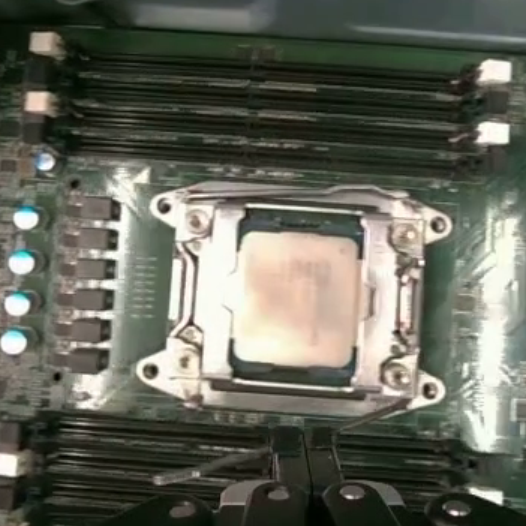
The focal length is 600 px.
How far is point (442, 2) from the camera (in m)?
0.18
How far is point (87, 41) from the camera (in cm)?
20.9
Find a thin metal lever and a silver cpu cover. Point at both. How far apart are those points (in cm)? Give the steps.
Thin metal lever: at (207, 465), depth ≈ 19.3 cm
Silver cpu cover: at (213, 309), depth ≈ 19.6 cm
Gap in the image plane ≈ 5.1 cm
Depth gap = 19.6 − 19.3 = 0.3 cm
Straight-line distance = √(gap in the image plane² + depth gap²) = √(5.1² + 0.3²) = 5.1 cm
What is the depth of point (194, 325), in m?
0.20
